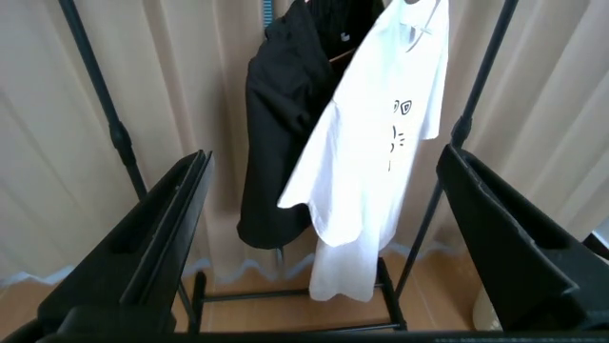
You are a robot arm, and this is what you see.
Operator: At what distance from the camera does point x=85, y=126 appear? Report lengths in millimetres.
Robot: 637 millimetres
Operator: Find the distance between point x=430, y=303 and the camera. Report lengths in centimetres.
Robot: 120.8 centimetres
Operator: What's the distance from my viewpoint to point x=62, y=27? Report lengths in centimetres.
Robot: 51.6 centimetres
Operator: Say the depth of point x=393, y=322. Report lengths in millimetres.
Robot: 1134 millimetres
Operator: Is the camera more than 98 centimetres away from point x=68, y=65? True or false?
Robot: False
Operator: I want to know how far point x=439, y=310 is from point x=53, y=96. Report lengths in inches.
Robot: 53.2 inches
